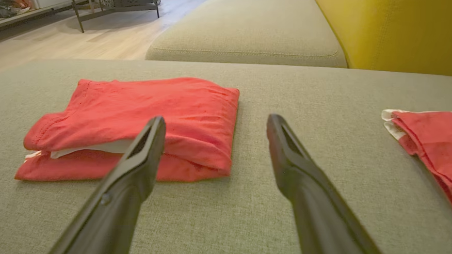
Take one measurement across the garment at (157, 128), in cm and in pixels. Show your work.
Actual size ≈ 20.6 cm
Edges: (30, 128), (233, 129)
Size in the image = √((233 - 30)² + (129 - 128)²) = 203 px
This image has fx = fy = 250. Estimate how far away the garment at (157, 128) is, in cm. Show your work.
Depth = focal length × actual size / size in the image = 250 × 20.6 / 203 = 25.4 cm
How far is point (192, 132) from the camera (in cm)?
23.4
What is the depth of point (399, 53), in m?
0.533
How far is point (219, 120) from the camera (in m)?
0.259
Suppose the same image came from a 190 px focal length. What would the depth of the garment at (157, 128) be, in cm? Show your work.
Depth = focal length × actual size / size in the image = 190 × 20.6 / 203 = 19.3 cm
